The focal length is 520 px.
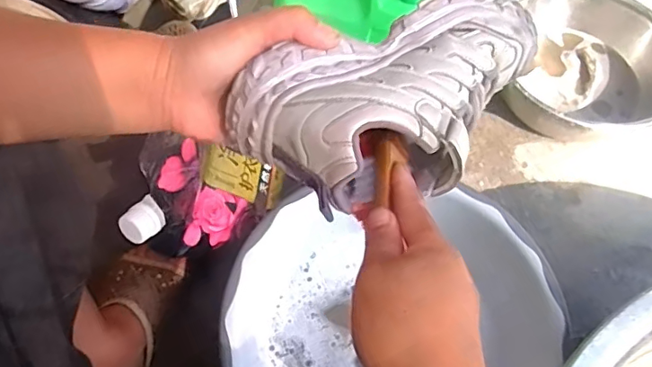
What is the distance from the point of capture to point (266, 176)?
662 mm

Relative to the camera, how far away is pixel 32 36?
0.954 ft

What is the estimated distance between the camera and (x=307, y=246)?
0.686 metres

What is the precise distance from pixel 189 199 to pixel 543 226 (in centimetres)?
51.5

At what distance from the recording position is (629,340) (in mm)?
485

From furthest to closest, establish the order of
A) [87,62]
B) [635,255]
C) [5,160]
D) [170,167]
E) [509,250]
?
1. [635,255]
2. [509,250]
3. [170,167]
4. [5,160]
5. [87,62]

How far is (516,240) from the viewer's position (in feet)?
1.932

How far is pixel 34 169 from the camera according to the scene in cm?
36.7

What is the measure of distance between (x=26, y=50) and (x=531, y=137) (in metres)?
0.736

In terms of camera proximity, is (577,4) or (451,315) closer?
(451,315)

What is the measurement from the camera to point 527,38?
0.381m

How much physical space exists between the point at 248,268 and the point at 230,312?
0.118 m

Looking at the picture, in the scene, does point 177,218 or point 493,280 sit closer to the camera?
point 177,218

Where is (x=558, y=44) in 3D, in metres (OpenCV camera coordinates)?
(0.404, -0.242, 0.901)

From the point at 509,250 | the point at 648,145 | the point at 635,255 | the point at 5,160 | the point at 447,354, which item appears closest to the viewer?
the point at 447,354

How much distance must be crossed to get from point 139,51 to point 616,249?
0.696 meters

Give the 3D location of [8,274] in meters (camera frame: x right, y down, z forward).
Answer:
(-0.195, 0.056, 0.326)

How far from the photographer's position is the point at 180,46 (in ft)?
1.058

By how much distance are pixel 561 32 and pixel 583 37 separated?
0.037m

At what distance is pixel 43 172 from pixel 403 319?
28.5 cm

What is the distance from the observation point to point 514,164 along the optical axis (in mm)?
807

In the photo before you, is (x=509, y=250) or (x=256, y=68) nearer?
(x=256, y=68)

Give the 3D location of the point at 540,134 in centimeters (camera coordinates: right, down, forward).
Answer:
(34.2, -7.8, 83.0)
